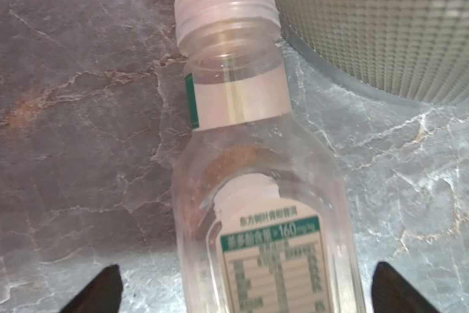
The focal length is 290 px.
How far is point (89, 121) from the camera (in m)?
0.137
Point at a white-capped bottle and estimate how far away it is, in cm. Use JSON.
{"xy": [259, 201], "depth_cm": 8.3}
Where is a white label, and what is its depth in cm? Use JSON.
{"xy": [270, 244], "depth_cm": 8.2}
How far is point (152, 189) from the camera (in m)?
0.138
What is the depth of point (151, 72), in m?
0.141
